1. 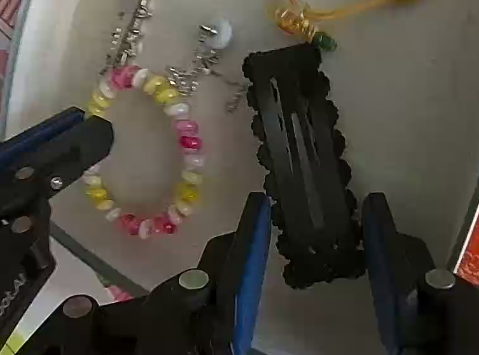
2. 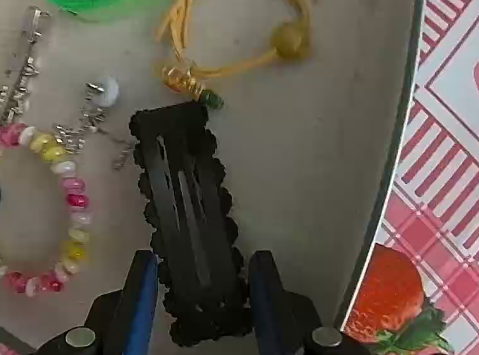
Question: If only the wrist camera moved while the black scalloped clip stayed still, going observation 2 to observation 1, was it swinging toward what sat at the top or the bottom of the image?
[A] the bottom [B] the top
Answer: A

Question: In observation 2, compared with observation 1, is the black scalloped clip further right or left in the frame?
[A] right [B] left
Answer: B

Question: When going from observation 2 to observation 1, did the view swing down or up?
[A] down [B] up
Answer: A

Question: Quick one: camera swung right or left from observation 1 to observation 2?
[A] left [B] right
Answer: B

